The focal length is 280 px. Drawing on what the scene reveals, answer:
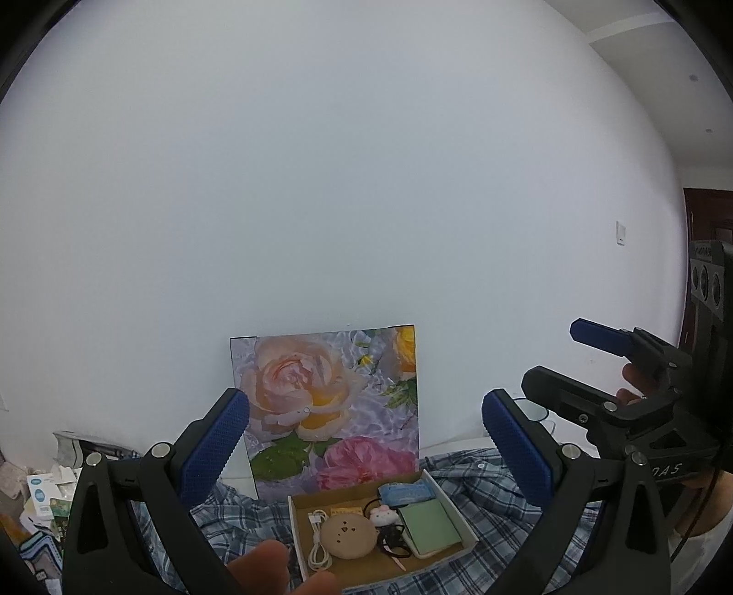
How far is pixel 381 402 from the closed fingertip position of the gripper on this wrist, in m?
0.331

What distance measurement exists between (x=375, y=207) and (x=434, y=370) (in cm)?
31.8

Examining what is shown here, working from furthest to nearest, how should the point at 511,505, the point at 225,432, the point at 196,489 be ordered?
the point at 511,505
the point at 225,432
the point at 196,489

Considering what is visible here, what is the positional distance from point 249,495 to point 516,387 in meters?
0.628

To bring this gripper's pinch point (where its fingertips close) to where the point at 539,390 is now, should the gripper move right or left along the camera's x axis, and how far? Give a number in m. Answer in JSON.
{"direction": "right", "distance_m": 0.079}

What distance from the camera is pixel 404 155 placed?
447 millimetres

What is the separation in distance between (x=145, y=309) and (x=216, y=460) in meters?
0.426

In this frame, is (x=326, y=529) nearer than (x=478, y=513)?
Yes

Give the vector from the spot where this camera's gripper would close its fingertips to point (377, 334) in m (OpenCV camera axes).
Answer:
(0.018, 0.007, 0.317)

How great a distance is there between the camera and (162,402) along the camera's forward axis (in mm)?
381

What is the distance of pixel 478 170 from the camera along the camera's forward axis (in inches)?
19.48

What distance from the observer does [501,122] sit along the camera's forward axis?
0.499 meters

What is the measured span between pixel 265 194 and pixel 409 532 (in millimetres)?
553

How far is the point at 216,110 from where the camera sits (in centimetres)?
34.3

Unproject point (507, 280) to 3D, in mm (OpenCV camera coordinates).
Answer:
(300, -60, 545)

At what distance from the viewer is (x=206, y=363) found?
0.399 m

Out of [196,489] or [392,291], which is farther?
[392,291]

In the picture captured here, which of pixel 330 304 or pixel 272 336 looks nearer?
pixel 272 336

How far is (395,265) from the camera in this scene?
469 millimetres

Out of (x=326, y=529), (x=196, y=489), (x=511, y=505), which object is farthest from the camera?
(x=511, y=505)

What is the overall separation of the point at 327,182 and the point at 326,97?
172 millimetres

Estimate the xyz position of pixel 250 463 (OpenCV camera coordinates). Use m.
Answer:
(-0.189, 0.254, 0.384)

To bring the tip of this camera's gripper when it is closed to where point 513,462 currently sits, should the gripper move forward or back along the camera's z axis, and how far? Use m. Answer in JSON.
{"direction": "back", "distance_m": 0.055}

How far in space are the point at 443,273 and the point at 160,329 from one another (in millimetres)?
502

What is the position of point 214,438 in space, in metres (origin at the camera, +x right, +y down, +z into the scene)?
(-0.050, 0.043, 0.075)

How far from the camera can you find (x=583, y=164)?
601mm

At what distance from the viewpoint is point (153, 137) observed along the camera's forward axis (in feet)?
1.035
